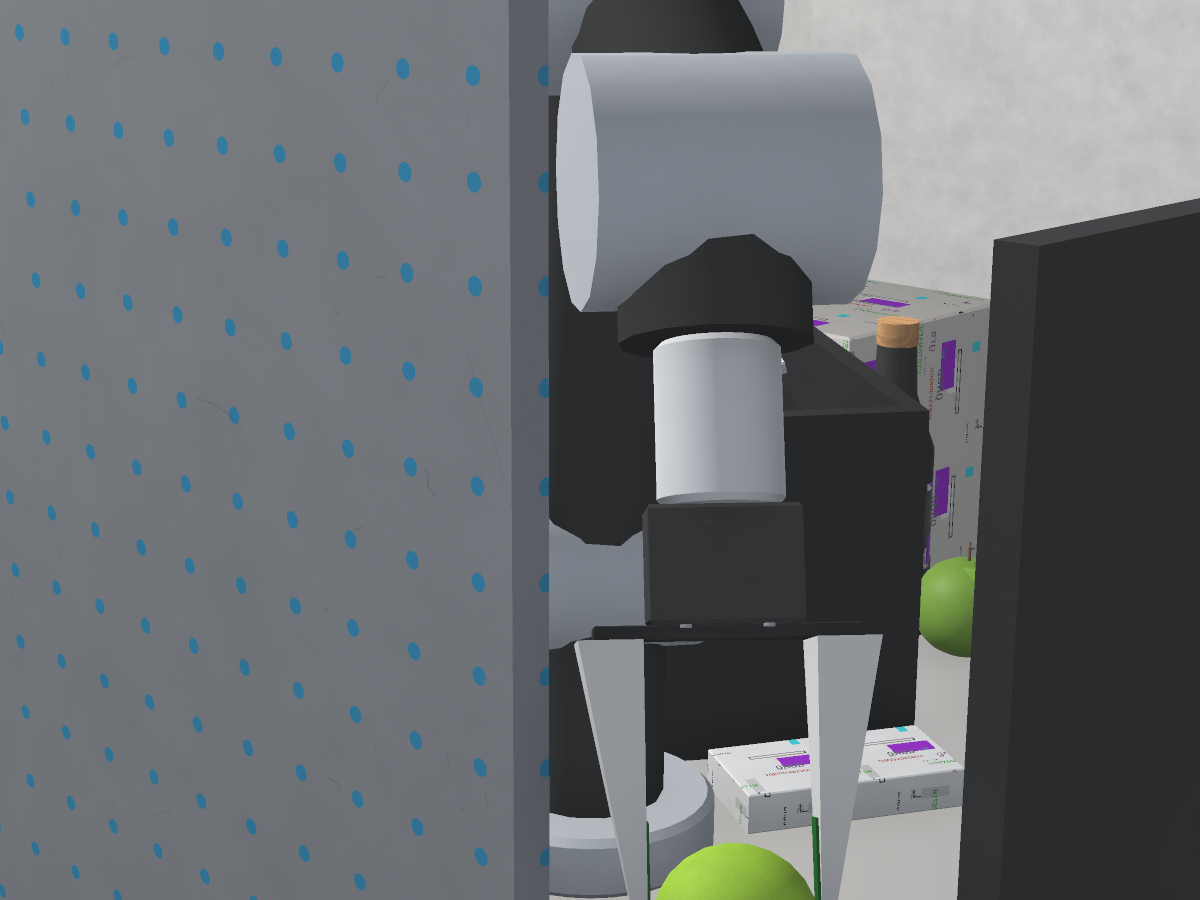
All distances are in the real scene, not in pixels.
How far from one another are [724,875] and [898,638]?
514mm

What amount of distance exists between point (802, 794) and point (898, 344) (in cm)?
39.3

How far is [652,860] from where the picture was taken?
3.665 ft

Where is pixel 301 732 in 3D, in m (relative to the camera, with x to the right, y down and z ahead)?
(-0.133, 0.126, 0.920)

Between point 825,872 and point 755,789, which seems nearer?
point 825,872

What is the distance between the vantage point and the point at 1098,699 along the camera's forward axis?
86.6 cm

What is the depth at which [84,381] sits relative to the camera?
993mm

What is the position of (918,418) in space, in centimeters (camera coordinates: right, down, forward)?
(19.4, -1.9, 126.3)

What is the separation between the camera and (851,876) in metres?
1.14

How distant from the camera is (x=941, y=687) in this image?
1417 millimetres

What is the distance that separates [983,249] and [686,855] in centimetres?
297.9

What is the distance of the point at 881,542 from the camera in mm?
1280

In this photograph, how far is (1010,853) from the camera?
836 millimetres

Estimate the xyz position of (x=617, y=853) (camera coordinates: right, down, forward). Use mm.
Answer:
(9, 216, 1108)

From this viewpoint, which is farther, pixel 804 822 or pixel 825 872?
pixel 804 822

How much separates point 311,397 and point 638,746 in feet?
0.66

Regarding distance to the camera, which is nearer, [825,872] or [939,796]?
[825,872]

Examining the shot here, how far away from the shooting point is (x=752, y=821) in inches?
46.95

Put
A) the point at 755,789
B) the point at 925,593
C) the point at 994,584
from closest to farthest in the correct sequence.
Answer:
the point at 994,584, the point at 755,789, the point at 925,593

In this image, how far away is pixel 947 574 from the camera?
57.16 inches

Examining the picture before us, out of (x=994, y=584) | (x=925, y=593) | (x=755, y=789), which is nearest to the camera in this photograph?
(x=994, y=584)

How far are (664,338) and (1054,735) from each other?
8.95 inches

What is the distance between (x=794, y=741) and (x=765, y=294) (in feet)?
1.63
